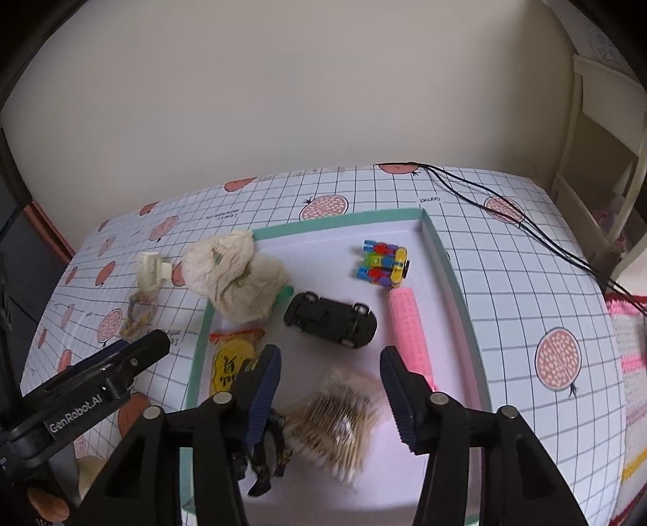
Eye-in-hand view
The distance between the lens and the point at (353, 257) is 261 millimetres.
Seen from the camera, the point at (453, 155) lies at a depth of 366 millimetres.
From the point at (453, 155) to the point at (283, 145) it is 314 millimetres.
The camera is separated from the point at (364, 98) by 319 millimetres.
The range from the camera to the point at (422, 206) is 299 millimetres.
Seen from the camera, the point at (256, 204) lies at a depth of 368 millimetres.
